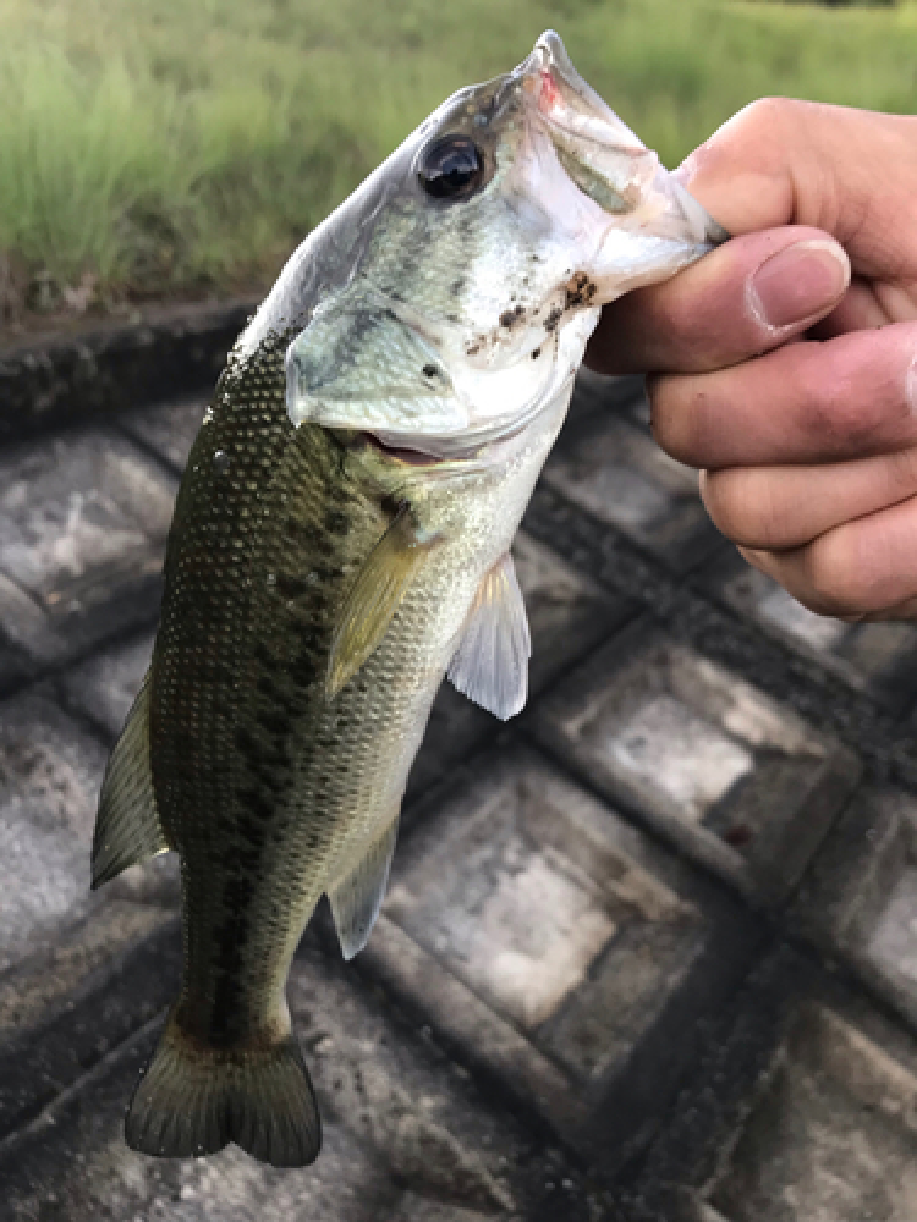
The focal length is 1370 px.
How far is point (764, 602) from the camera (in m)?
1.245
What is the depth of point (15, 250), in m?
1.237
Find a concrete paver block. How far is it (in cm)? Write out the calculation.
Pixel: (556, 947)
Edges: (438, 805), (673, 1088)
Size in the image = sqrt((673 - 438)**2 + (1088 - 805)**2) = 368 px
True size ~ 25.0 cm
Distance = focal length * true size / size in the image = 1370 * 25.0 / 368 = 93.1 cm
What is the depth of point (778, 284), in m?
0.587
